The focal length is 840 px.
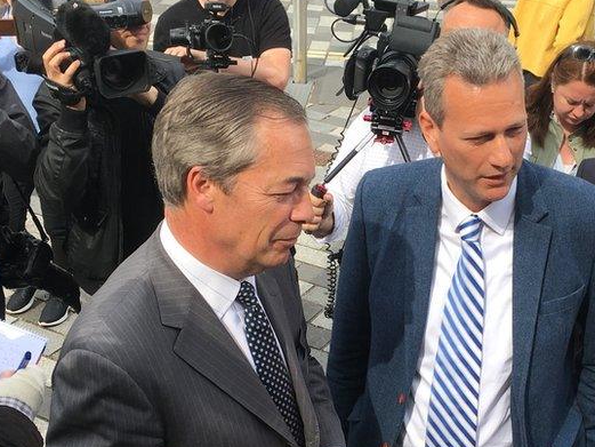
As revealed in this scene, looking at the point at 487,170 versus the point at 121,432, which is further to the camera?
the point at 487,170

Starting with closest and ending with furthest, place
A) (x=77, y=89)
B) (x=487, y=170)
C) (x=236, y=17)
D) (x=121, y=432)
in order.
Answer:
(x=121, y=432) → (x=487, y=170) → (x=77, y=89) → (x=236, y=17)

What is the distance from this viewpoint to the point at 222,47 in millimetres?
3999

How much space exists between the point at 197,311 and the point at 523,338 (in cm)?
96

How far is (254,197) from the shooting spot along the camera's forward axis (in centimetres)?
204

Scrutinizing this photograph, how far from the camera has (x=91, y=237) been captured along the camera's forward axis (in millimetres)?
3423

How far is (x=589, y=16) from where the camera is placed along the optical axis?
564 centimetres

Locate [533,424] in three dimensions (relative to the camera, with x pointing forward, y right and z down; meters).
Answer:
(2.41, 0.70, 0.59)

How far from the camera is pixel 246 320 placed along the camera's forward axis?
2184mm

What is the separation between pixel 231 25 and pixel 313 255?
1.74 m

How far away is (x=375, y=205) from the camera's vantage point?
258 centimetres

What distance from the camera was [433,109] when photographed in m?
2.53

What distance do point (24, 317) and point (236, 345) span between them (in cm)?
320

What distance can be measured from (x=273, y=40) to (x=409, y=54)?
1.68 m

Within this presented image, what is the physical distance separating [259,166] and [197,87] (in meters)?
0.27

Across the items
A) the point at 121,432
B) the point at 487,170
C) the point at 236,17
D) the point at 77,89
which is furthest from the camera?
the point at 236,17

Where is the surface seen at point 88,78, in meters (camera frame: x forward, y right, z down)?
(3.12, -0.76, -0.53)

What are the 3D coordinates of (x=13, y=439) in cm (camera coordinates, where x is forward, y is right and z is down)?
(244, -80, 61)

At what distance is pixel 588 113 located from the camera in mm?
3800

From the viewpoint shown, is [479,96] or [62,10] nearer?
[479,96]

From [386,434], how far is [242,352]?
0.68 metres

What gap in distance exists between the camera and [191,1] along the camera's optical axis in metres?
4.77

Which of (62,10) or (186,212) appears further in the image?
(62,10)
